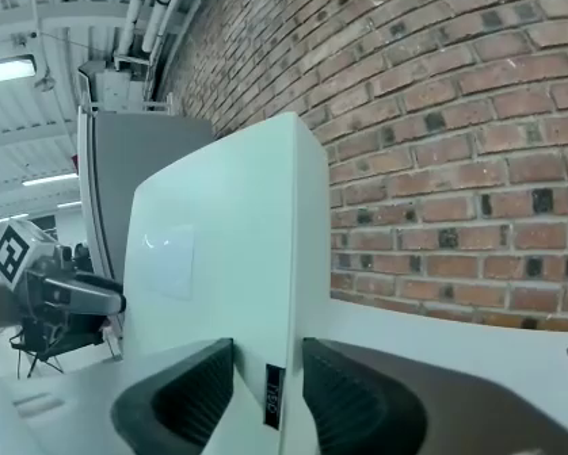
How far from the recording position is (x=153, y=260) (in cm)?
14.2

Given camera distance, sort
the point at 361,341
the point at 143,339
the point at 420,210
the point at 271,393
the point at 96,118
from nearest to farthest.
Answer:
the point at 271,393, the point at 143,339, the point at 361,341, the point at 420,210, the point at 96,118

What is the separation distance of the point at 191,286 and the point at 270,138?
0.344 feet

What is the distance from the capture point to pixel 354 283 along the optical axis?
549 mm

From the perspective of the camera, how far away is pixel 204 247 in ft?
0.40

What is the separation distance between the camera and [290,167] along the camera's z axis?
11.1cm

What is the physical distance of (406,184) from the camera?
42.0 cm

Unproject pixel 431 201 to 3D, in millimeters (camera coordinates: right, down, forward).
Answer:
(309, -57, 385)

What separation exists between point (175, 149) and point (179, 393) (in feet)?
2.90

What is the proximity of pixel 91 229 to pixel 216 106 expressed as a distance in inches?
32.31

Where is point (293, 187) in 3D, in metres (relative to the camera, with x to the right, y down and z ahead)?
(0.005, -0.021, 0.109)

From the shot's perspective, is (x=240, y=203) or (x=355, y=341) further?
(x=355, y=341)

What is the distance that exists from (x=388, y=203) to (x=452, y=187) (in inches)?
5.60

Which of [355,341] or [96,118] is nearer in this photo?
[355,341]

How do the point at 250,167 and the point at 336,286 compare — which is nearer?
the point at 250,167

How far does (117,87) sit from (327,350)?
2619mm

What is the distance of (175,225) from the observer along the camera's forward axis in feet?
0.44

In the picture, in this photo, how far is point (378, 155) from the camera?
453 millimetres

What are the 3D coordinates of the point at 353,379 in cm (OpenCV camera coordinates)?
(2.6, 5.5, 6.3)

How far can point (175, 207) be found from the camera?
5.41 inches

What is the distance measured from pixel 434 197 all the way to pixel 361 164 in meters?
0.19

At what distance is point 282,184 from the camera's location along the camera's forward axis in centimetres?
11.1

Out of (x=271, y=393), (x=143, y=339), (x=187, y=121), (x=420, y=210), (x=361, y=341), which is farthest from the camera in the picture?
(x=187, y=121)
